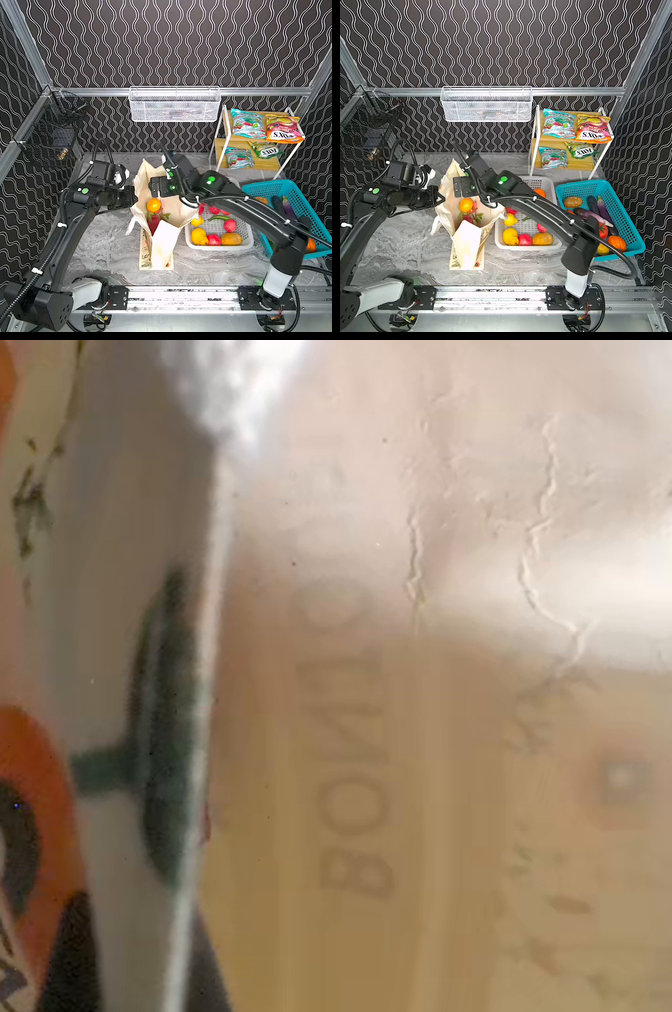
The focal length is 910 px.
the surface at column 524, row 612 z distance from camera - 27.7cm.
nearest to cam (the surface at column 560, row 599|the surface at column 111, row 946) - The surface at column 111, row 946.
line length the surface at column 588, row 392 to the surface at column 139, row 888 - 21.6cm.
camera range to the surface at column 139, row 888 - 7.5cm.
